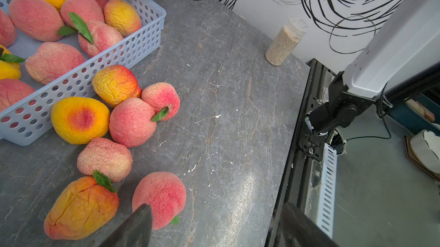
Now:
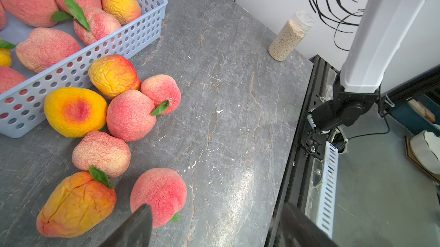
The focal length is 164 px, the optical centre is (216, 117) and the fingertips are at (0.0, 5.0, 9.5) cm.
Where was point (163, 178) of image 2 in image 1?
[163, 181]
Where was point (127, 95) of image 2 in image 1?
[128, 102]
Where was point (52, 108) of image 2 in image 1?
[58, 117]
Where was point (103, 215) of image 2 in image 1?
[106, 217]
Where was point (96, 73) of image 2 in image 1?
[99, 83]
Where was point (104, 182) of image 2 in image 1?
[107, 186]
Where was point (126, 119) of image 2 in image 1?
[127, 125]
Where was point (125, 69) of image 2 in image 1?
[126, 78]
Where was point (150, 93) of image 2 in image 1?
[150, 100]
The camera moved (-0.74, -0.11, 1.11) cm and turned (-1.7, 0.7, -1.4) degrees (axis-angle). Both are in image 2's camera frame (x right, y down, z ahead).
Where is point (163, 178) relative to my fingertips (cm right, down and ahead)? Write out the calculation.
Same point in image 1: (163, 181)
Lens distortion: small
With the camera's turn undone = (163, 181) rotated by (1.7, -0.7, 1.4) degrees = (160, 174)
Disparity in y = 174 - 178 = -4 px, too small to triangulate
Depth: about 20.9 cm
Right of the camera: about -6.7 cm
Down from the camera: about 7.3 cm
Offset = (right, down, depth) - fingertips = (-6.7, 7.3, 20.9) - (0.0, 5.0, 9.5) = (-6.7, 2.3, 11.4) cm
Between the fingers? no
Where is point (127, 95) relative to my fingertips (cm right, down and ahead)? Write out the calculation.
Same point in image 1: (128, 102)
Lens distortion: small
With the camera's turn undone = (128, 102) rotated by (1.7, -0.7, 1.4) degrees = (126, 95)
Disparity in x = 126 - 127 = -1 px, too small to triangulate
Depth: about 24.0 cm
Right of the camera = (x - centre x) * depth / focal length = (127 - 216) * 24.0 / 164 = -13.0 cm
Down from the camera = (y - centre y) * depth / focal length = (95 - 117) * 24.0 / 164 = -3.2 cm
Offset = (right, down, depth) - fingertips = (-13.0, -3.2, 24.0) - (0.0, 5.0, 9.5) = (-13.0, -8.2, 14.5) cm
Between the fingers? no
